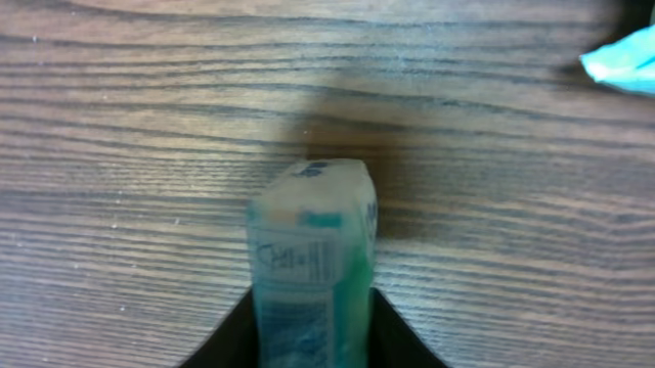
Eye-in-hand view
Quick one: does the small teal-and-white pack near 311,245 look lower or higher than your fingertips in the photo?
higher

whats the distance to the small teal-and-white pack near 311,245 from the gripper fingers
0.036 m

